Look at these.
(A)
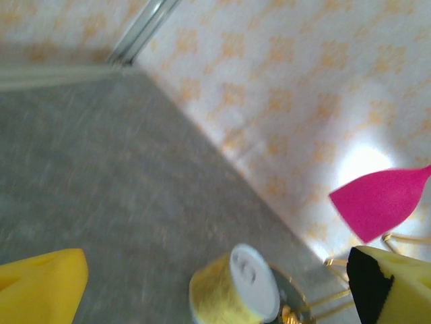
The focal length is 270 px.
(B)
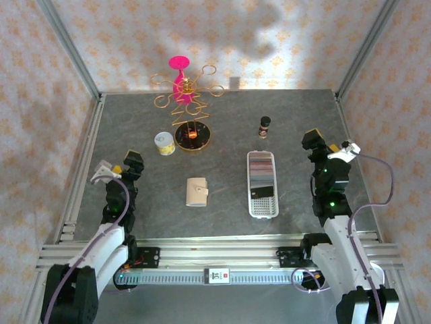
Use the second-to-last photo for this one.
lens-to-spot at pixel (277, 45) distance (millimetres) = 500
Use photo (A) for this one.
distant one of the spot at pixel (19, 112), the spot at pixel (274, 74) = spot at pixel (274, 74)
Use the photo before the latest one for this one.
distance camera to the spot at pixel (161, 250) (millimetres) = 287
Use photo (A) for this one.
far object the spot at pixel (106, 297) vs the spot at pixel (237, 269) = spot at pixel (237, 269)
